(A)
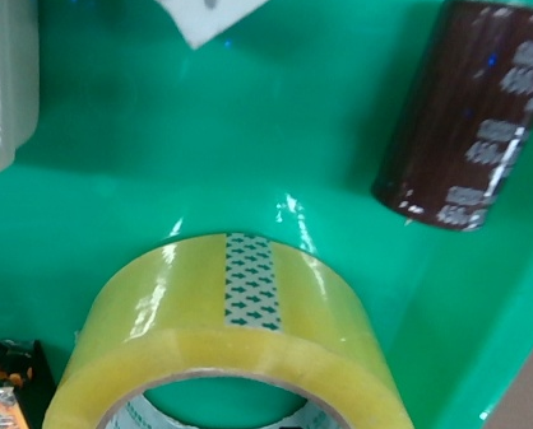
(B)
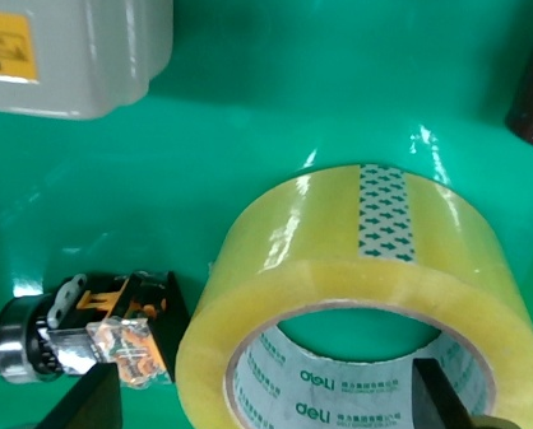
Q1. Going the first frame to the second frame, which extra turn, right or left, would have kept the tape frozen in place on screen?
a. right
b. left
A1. a. right

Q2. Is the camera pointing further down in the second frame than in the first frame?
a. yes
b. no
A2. a. yes

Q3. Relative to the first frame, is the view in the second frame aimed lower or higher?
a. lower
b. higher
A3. a. lower

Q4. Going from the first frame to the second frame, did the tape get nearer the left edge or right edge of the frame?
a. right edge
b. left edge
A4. a. right edge

